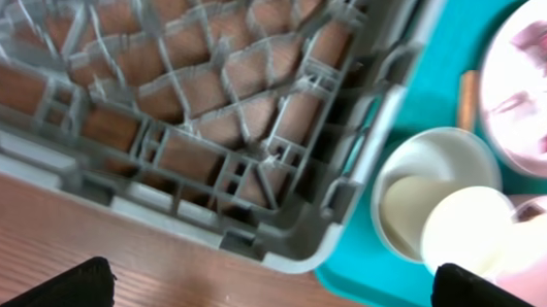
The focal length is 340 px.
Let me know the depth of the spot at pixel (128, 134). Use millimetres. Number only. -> 270
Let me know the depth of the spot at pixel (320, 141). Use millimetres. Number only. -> 285
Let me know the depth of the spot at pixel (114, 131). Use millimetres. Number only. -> 268
